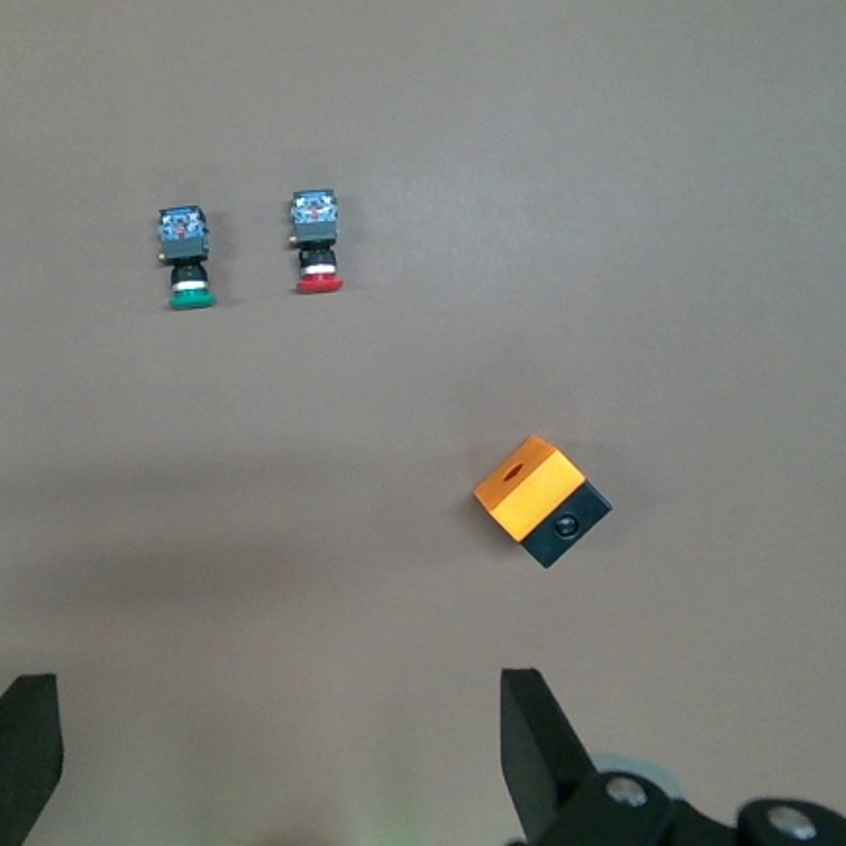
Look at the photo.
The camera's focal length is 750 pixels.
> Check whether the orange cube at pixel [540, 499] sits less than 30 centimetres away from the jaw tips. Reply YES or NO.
NO
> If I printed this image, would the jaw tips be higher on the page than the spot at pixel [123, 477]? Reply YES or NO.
NO
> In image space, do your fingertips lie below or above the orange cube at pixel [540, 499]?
below
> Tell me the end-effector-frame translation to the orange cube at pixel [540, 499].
17.6 centimetres to the right, 5.7 centimetres down, 40.8 centimetres forward
